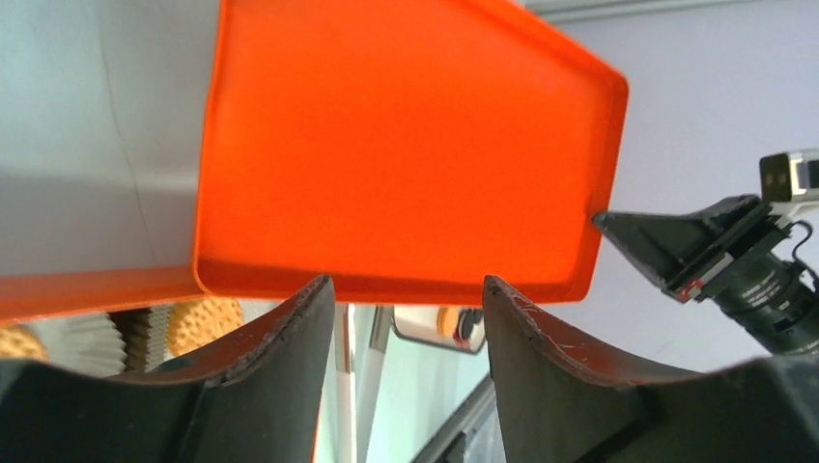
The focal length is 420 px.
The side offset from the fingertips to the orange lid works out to 0.3 cm right.
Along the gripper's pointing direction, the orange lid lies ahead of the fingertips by 13.2 cm.
